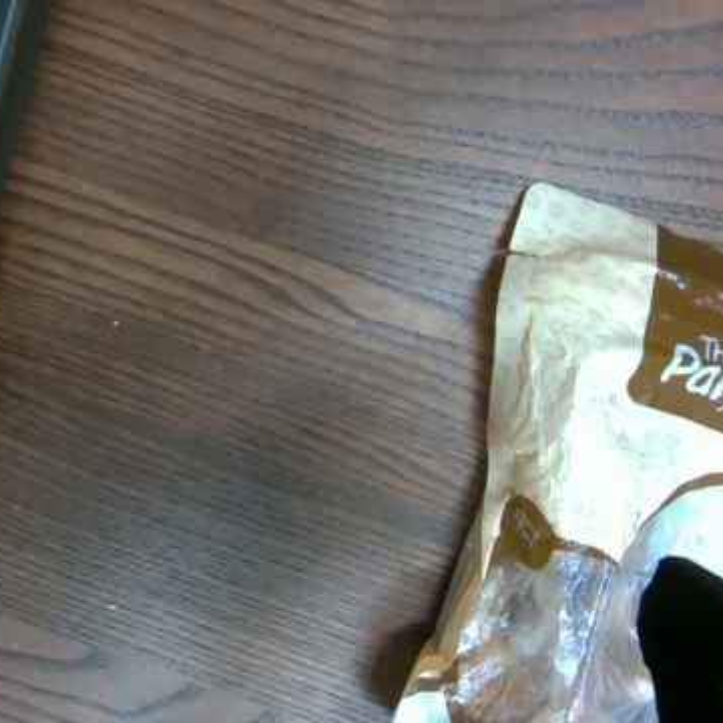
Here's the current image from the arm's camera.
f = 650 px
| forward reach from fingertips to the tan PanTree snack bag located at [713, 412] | 98 mm |
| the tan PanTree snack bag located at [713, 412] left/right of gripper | right |
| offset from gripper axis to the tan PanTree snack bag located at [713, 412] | right: 127 mm, down: 27 mm |
